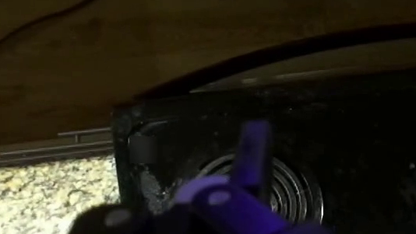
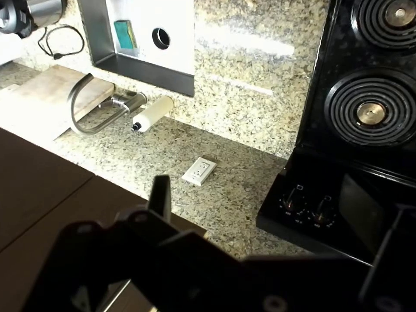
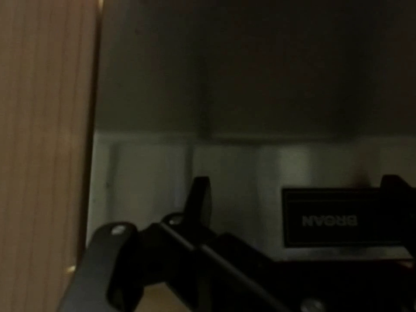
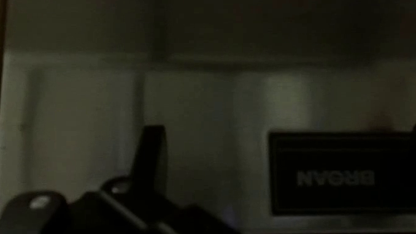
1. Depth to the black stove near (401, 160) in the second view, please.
approximately 0.8 m
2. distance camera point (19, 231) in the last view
approximately 0.1 m
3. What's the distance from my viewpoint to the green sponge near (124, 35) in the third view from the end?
approximately 1.2 m
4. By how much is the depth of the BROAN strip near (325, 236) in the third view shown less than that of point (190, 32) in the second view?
0.9 m
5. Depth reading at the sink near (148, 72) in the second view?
approximately 1.2 m
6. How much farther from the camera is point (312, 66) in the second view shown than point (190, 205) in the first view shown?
0.7 m
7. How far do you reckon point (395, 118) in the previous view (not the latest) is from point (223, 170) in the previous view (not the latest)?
approximately 0.1 m
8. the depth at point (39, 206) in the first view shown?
approximately 0.7 m
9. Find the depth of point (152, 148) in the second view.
approximately 1.1 m
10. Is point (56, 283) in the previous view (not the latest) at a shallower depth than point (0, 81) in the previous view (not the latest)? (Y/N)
Y
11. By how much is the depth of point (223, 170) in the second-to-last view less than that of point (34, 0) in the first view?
1.2 m
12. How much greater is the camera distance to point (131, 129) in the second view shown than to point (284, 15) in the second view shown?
approximately 0.4 m
